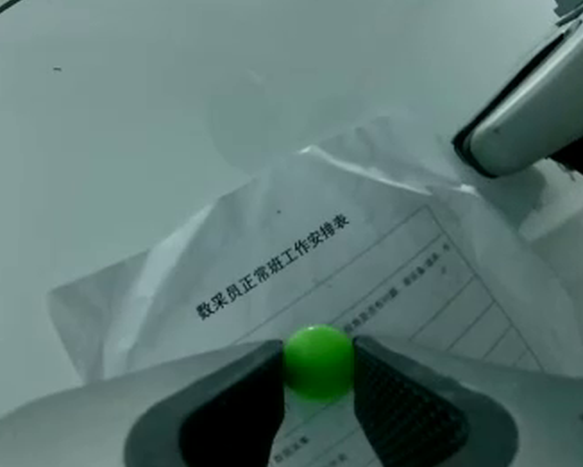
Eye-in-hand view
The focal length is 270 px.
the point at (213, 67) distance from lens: 15.2 cm
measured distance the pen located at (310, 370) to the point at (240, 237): not found
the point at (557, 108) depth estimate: 6.6 cm
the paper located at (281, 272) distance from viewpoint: 11.7 cm
